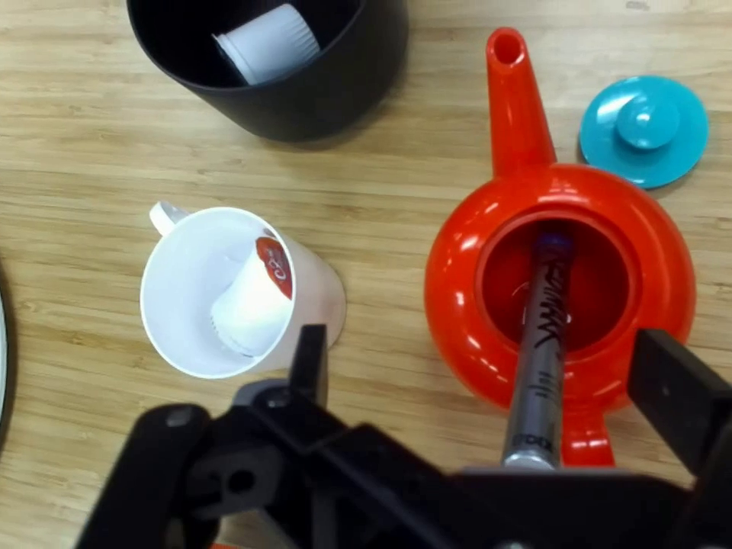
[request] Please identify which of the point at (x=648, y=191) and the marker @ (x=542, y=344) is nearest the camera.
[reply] the marker @ (x=542, y=344)
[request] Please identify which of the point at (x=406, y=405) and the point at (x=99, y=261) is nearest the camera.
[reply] the point at (x=406, y=405)
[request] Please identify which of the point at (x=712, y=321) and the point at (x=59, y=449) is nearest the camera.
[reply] the point at (x=712, y=321)
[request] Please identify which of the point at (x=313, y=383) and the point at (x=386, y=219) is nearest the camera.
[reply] the point at (x=313, y=383)
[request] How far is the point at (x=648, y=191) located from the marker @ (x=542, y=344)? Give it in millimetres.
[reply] 137mm
